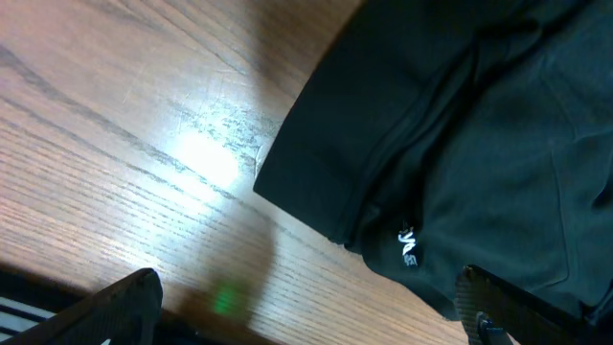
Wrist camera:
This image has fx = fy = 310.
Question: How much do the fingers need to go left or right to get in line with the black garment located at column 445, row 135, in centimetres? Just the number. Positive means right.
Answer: 8.4

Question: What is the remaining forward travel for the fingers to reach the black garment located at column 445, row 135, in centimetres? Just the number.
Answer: 10.9

